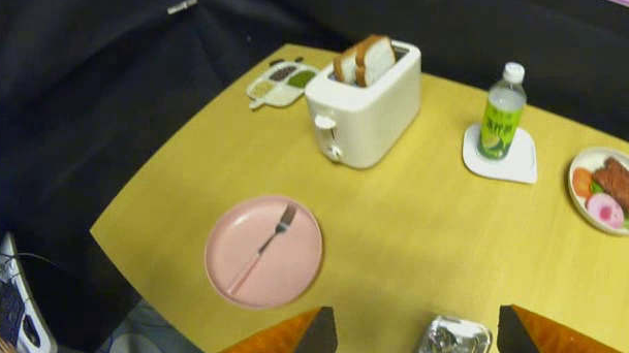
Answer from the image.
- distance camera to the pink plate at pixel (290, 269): 507 mm
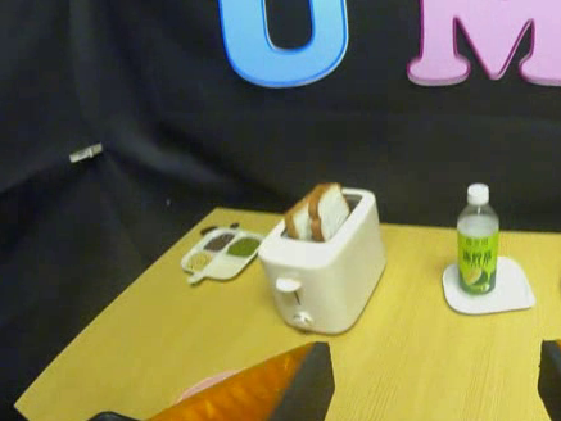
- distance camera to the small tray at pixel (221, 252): 935 mm
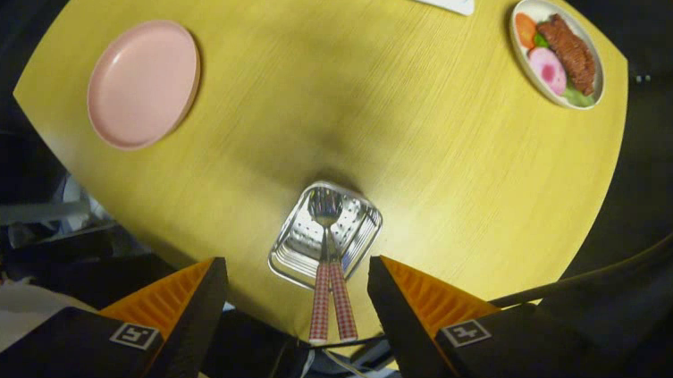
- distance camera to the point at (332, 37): 327 mm
